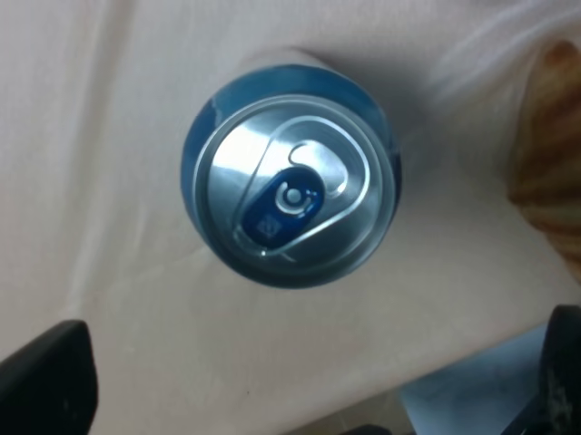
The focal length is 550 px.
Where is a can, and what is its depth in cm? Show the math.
Location: (291, 167)
Edge pixels: (213, 95), (371, 253)
Apparent span = √((371 - 213)² + (253 - 95)²) = 223 px
Physical span ≈ 6.4 cm
Distance from the camera = focal length × physical span / apparent span = 550 × 6.4 / 223 = 15.8 cm
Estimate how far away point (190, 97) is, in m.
0.31
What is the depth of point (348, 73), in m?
0.31
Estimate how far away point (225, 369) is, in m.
0.36
